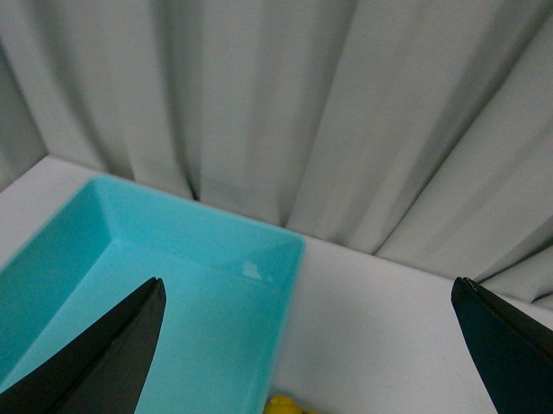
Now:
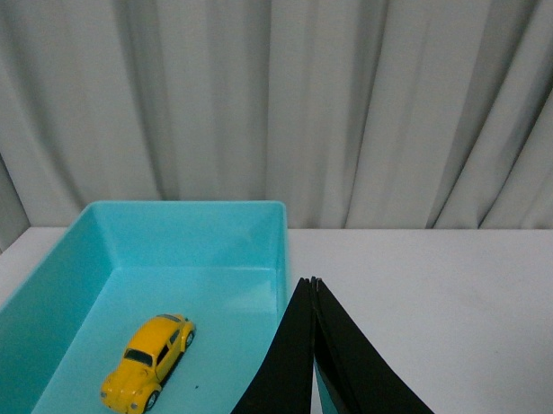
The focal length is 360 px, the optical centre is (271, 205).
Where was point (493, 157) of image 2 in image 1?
out of view
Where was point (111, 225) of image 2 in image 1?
[114, 202]
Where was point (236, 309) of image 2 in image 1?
[224, 333]
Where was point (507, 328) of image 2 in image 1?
out of view
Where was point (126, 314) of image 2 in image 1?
[110, 304]
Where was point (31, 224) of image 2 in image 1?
[48, 152]
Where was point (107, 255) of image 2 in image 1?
[107, 227]
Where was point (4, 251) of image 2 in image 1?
[13, 182]
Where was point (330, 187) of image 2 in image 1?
[373, 215]
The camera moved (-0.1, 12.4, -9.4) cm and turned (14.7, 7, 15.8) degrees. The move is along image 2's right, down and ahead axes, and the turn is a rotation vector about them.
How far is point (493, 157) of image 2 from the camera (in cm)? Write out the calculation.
In image 1: out of view, so can't triangulate
Estimated depth ≈ 49.6 cm
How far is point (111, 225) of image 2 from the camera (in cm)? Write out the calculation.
In image 1: (114, 202)
Lens distortion: small
Without the rotation = (114, 202) rotated by (-14.7, -7, -15.8) degrees = (69, 354)
Shift in y = 354 - 225 = 129 px
Pixels from centre = 354 - 205 = 149 px
Depth = (focal length * move down - pixels from centre * move ahead) / shift = (360 * 12.4 - 149 * (-9.4)) / 129 = (4464 - (-1400.6)) / 129 = 5864.6 / 129 = 45.5 cm
